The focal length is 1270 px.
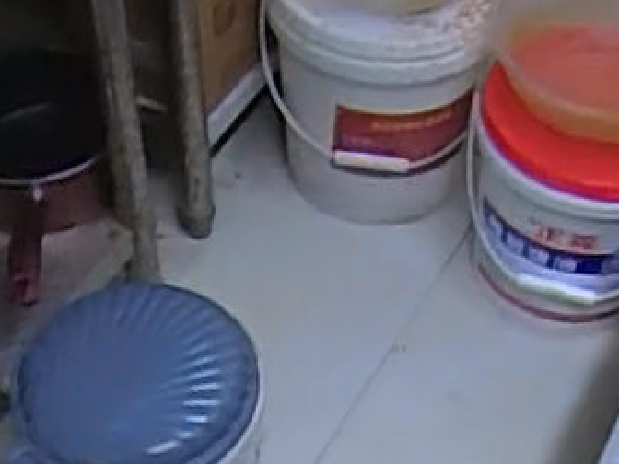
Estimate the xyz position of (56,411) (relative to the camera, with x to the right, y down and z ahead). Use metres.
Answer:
(-0.256, 0.182, 1.294)

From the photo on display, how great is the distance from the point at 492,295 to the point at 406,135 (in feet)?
0.852

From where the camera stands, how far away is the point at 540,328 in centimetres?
178.6

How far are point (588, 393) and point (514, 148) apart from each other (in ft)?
1.194

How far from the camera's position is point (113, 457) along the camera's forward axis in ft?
4.105

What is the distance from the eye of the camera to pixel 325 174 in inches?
73.12

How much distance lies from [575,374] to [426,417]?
216 millimetres

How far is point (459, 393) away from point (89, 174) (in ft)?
1.940

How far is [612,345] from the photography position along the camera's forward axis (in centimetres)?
173.9

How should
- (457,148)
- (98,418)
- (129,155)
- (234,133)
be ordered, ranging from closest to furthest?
(98,418), (129,155), (457,148), (234,133)

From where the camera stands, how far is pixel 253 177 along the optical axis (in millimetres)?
1982

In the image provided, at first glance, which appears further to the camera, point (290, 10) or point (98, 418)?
point (290, 10)

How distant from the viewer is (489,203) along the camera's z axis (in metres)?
1.658

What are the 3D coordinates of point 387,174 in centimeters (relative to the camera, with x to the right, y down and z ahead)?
(11.4, -8.4, 183.9)

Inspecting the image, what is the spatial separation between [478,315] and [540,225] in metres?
0.230

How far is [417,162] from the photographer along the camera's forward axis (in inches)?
71.63

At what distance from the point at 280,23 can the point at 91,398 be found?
62.1cm

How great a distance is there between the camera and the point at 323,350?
74.80 inches

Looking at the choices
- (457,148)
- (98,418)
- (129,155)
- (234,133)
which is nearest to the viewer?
(98,418)

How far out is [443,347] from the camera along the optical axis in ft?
6.005

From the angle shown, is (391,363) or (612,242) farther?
(391,363)

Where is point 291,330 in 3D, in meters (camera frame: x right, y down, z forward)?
(-0.026, 0.148, 1.911)

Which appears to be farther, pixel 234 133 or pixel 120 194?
pixel 234 133
